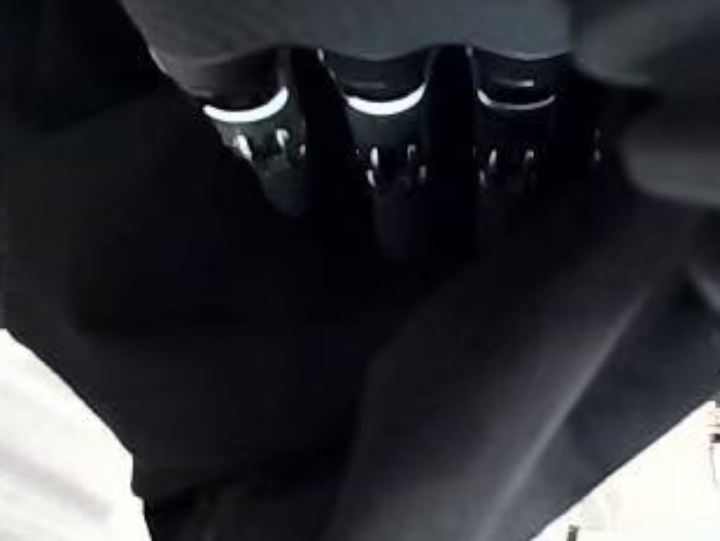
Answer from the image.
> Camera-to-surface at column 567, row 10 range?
7.4 centimetres
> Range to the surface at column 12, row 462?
69.5 centimetres
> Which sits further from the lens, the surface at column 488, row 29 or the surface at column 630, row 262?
the surface at column 630, row 262
